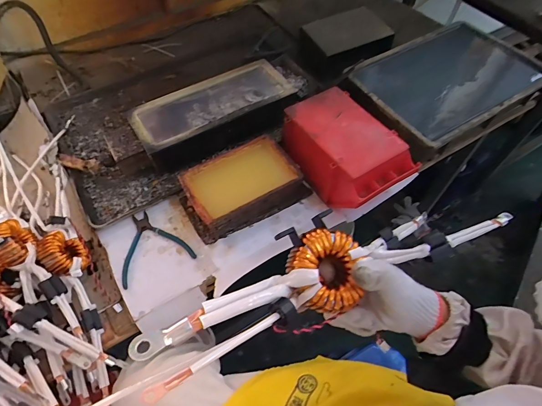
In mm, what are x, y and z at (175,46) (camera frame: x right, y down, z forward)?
(-280, -458, 977)

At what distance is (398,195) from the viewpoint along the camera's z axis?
4.814ft

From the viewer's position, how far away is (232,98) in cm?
71.3

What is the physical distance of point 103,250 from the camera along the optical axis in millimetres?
609

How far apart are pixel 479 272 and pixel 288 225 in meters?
1.312

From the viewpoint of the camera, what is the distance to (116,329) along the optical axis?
55.7 cm

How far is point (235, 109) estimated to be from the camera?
699 mm

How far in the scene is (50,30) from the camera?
899 millimetres

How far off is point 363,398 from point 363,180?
1.058 ft

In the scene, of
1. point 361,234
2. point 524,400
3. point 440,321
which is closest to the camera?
point 524,400

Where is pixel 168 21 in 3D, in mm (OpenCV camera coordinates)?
(-316, -563, 1033)

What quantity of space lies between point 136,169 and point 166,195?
8.6cm

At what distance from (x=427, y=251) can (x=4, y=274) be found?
23.97 inches

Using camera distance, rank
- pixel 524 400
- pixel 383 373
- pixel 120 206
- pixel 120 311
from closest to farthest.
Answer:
pixel 524 400 → pixel 383 373 → pixel 120 311 → pixel 120 206

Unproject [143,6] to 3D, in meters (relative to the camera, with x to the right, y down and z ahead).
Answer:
(-0.381, -0.590, 1.000)

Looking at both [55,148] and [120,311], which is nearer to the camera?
[120,311]

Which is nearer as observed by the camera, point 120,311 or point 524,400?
point 524,400

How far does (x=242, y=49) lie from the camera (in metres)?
0.949

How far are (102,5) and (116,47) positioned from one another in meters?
0.109

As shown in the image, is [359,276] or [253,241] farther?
[253,241]

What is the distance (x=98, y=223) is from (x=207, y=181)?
0.223m

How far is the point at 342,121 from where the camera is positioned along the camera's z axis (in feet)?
2.038

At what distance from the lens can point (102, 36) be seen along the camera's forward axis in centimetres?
95.9
